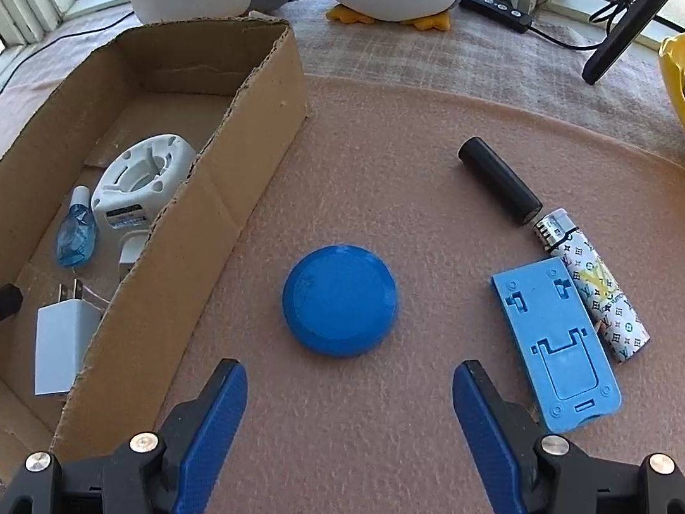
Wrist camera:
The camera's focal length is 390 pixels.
For the blue round lid, the width is 4.9 cm.
The nearer to the camera, of the patterned lighter and the black cylinder, is the patterned lighter.
In the real scene, the patterned lighter at [604, 300] and the black cylinder at [478, 157] are separated by 9.7 cm, point to point.
